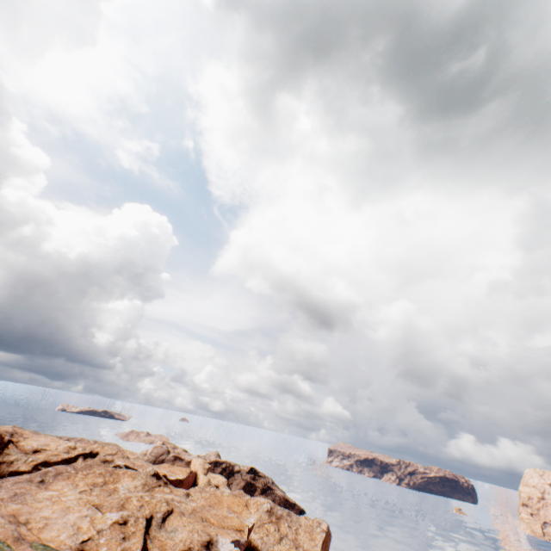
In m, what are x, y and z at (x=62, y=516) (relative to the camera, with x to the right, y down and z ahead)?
(-25.48, 28.77, 32.94)

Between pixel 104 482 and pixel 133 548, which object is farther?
pixel 104 482

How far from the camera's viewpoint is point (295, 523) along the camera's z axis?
6069 centimetres

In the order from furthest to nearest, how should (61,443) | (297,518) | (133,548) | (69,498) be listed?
(61,443) → (297,518) → (69,498) → (133,548)

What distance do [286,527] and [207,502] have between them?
23.1 metres

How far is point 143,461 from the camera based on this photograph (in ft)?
255

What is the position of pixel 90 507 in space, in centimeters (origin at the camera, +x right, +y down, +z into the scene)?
(-2447, 3074, 3650)

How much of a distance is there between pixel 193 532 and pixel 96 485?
80.3 feet

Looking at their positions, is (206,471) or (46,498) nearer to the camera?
(46,498)

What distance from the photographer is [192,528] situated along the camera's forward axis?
35.3 m

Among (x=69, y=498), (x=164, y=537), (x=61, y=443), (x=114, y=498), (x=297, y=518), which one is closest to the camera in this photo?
(x=164, y=537)

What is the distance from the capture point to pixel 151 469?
55.1 metres

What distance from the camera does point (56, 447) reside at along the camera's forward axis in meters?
64.7

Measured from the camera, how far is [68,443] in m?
66.1

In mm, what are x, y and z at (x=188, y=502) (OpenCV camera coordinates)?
(-14848, 38547, 46812)

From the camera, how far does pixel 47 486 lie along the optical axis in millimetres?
41625

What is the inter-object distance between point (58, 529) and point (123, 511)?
23.5 ft

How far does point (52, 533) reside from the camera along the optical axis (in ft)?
96.9

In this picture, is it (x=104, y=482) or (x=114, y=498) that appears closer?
(x=114, y=498)

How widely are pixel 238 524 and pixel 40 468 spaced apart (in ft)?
139

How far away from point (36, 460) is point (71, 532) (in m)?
36.1

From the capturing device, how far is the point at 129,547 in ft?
101

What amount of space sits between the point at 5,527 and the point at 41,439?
54.0m
